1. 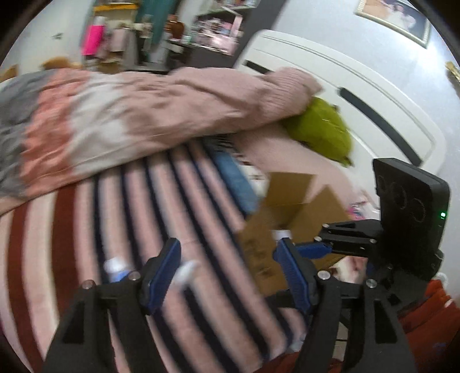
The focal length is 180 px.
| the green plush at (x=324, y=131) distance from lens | 0.582 m |
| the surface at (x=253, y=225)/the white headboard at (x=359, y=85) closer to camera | the surface at (x=253, y=225) |
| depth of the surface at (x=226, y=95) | 0.439 m |
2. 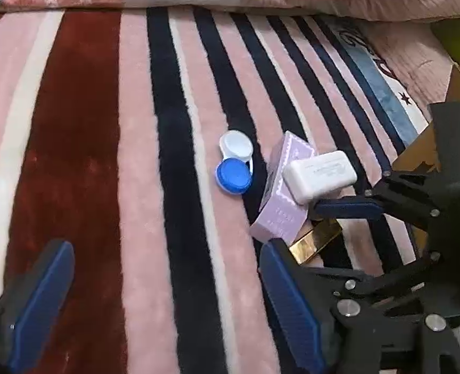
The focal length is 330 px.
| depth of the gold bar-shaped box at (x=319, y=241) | 0.270 m |
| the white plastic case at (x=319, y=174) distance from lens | 0.262 m |
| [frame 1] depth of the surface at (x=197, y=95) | 0.430 m |
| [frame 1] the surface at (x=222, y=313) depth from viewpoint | 0.262 m |
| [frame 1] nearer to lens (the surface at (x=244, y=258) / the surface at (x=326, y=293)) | the surface at (x=326, y=293) |
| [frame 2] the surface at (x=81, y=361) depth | 0.155 m |
